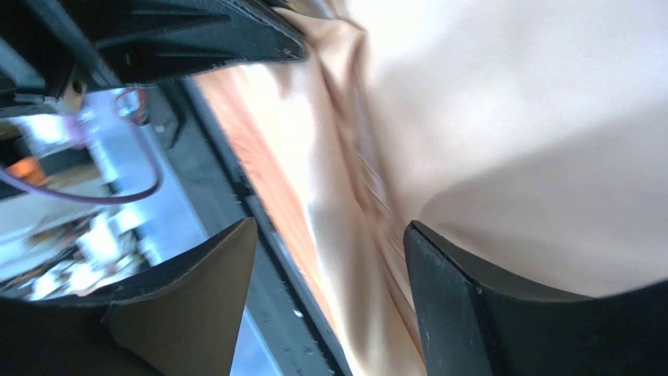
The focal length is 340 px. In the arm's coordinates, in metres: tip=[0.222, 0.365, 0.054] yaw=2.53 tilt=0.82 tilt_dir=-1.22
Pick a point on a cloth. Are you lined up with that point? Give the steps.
Cloth: at (465, 116)
Where the gripper would land, going straight down: (328, 225)
Offset right in the picture: about 0.039 m
Offset up in the picture: about 0.048 m
Picture right, in the arm's axes = (cos(yaw), sin(yaw)) = (cos(2.53), sin(2.53)) = (-0.819, 0.574)
Picture up, in the arm's axes = (-sin(yaw), cos(yaw)) = (-0.574, -0.819)
Move = offset right * picture right + offset up * picture up = 0.039 * (-0.819, 0.574) + 0.048 * (-0.574, -0.819) = (-0.059, -0.017) m
New position = tip + move = (0.222, 0.365) + (-0.059, -0.017) = (0.163, 0.348) m
Length of the move = sqrt((-0.059)^2 + (-0.017)^2) = 0.061 m
Lined up (within 0.02 m)? 0.061 >= 0.02, so no
